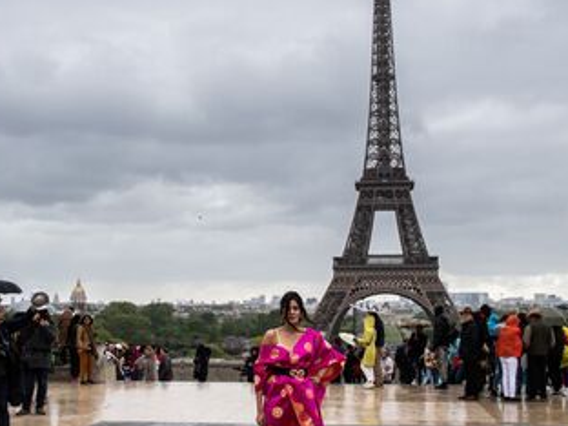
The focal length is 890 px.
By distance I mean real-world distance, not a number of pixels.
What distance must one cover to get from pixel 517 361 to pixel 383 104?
59651mm

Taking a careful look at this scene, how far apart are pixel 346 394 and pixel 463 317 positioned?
2.79 meters

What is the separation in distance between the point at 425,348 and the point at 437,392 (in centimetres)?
322

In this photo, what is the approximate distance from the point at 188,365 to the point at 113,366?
17.6 m

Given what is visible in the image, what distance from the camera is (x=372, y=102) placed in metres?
75.2

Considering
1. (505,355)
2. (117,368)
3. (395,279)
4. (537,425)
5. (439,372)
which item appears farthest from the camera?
(395,279)

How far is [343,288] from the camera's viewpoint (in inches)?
2749

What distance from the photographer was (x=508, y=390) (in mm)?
16423

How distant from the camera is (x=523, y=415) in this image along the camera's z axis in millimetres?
14514

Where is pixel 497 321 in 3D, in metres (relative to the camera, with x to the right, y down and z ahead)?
(4.38, 2.22, 18.70)

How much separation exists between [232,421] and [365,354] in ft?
20.0

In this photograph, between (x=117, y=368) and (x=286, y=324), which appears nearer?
(x=286, y=324)

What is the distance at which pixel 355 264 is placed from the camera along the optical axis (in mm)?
70541

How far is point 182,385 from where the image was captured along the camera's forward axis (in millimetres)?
20692

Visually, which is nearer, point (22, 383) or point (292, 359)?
point (292, 359)

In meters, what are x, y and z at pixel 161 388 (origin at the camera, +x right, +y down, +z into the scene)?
(-2.69, 3.85, 19.51)

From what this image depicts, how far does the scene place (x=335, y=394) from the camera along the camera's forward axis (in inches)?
709

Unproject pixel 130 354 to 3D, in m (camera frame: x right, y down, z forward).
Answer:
(-4.58, 4.20, 26.45)

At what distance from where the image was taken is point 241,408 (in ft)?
50.4

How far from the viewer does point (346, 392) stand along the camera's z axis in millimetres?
18506

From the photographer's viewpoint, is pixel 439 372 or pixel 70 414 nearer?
pixel 70 414

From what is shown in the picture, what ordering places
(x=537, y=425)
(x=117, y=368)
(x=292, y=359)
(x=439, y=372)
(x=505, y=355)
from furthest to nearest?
(x=117, y=368) → (x=439, y=372) → (x=505, y=355) → (x=537, y=425) → (x=292, y=359)

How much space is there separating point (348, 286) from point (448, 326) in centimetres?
5088
